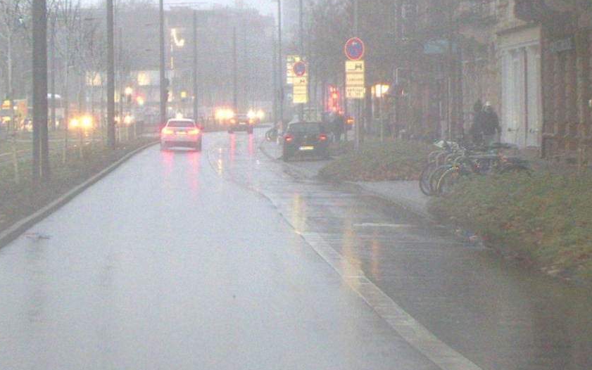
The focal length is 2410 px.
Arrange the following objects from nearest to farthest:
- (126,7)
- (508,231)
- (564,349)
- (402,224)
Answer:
(564,349) < (508,231) < (126,7) < (402,224)

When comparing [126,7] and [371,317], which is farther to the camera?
[371,317]

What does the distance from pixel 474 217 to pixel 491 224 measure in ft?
4.25

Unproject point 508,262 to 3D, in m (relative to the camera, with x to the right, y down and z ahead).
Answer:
(2.80, 1.02, 31.89)

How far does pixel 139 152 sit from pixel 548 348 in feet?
119

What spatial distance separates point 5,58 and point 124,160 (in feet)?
11.7

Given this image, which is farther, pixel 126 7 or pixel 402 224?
pixel 402 224

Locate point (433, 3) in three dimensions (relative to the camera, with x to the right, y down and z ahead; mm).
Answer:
(3681, -4827, 64779)

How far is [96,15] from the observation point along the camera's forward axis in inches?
2149

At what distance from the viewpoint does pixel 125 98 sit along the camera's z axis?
54648mm

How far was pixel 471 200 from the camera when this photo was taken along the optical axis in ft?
126

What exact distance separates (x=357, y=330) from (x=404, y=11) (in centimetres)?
863

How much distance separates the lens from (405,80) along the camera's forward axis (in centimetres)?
6504

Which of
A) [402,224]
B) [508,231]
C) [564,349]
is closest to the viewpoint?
[564,349]

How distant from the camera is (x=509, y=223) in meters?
32.4

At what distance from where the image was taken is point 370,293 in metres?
65.2

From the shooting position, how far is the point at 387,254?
213ft

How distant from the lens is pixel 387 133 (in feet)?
213

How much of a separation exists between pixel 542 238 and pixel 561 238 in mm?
603

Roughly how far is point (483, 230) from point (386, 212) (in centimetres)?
2981

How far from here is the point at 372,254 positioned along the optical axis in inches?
2563

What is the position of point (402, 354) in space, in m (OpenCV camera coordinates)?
(2.86, 4.51, 64.88)
